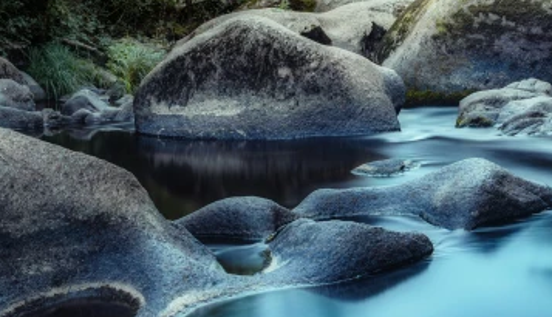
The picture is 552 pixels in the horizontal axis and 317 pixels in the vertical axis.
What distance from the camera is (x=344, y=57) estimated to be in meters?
11.2

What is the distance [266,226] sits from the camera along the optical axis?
6.20 m

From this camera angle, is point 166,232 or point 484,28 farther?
point 484,28

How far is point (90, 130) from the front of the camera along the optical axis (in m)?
13.2

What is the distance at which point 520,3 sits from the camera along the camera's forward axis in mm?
13350

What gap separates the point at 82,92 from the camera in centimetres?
1562

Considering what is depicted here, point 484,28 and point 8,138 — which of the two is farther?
point 484,28

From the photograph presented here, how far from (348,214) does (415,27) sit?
8329 mm

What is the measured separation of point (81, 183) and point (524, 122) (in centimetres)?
741

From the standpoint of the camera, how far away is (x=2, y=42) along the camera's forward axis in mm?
18637

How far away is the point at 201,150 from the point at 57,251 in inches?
239

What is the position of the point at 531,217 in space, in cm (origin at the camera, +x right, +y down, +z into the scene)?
(200, 46, 670)

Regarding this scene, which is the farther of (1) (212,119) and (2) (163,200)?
(1) (212,119)

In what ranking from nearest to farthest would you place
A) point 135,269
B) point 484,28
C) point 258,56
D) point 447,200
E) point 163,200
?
point 135,269, point 447,200, point 163,200, point 258,56, point 484,28

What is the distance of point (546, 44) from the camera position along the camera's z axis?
1320 centimetres

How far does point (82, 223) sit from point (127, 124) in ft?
28.9

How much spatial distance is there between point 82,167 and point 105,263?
0.59 m

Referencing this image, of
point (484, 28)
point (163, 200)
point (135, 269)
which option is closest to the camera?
point (135, 269)

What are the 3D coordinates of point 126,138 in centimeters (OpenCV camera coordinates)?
(-208, -29, 1219)

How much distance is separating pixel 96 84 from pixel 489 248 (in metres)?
13.8

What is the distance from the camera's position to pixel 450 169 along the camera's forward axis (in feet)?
22.7

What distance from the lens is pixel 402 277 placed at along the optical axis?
5.35 m

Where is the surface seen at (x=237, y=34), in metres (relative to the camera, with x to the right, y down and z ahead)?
(-0.51, -1.64, 11.36)
